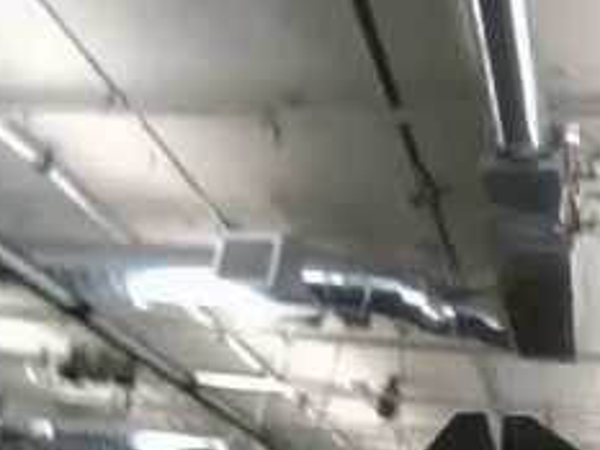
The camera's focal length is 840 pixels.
1. which is nearer, the spot at pixel (513, 153) or the spot at pixel (547, 405)
A. the spot at pixel (547, 405)
B. the spot at pixel (513, 153)
B
2. What's the depth to the spot at pixel (78, 266)?
A. 8.6 m
B. 4.4 m
C. 1.1 m
D. 2.2 m
B
3. The spot at pixel (271, 289) — depth?
A. 2.9 m
B. 5.9 m
C. 4.1 m
C
4. From this vantage point, how far off is the spot at pixel (400, 78)?
A. 3.0 m
B. 1.5 m
C. 2.1 m
A
5. How far does the camera sit from the spot at pixel (117, 68)?
A. 3.4 m
B. 1.7 m
A
6. How far is the spot at pixel (186, 86) from me, looking through this camera?
A. 3.4 m
B. 14.8 m
C. 31.0 m
D. 7.0 m
A
